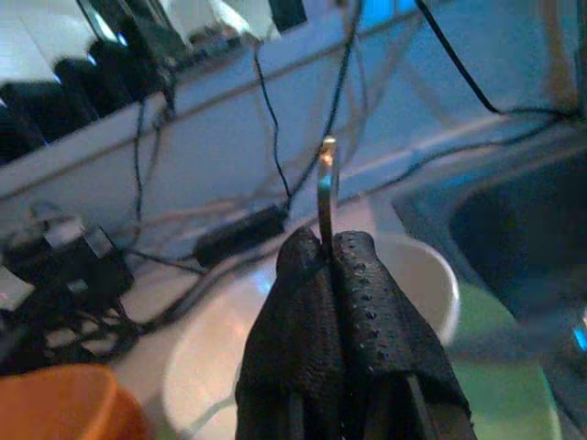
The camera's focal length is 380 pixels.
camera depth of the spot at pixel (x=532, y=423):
167 millimeters
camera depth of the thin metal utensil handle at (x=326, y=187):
89 millimeters
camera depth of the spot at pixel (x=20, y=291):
473 millimeters
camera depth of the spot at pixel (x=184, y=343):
232 millimeters
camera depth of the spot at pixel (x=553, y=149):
425 millimeters
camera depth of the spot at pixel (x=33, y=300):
479 millimeters
